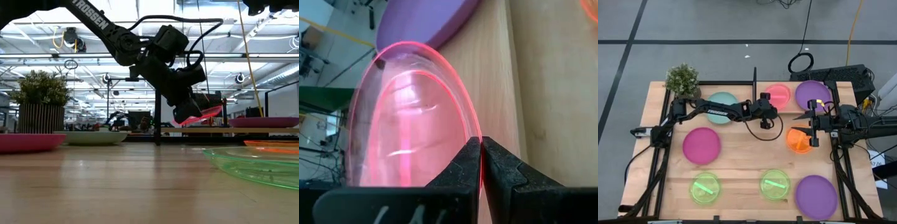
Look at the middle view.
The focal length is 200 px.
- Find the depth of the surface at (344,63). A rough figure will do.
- 3.8 m.
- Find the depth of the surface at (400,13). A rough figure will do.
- 0.3 m.
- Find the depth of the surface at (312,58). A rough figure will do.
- 4.1 m.
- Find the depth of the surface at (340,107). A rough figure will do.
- 2.7 m.
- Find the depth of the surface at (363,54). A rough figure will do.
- 3.2 m.
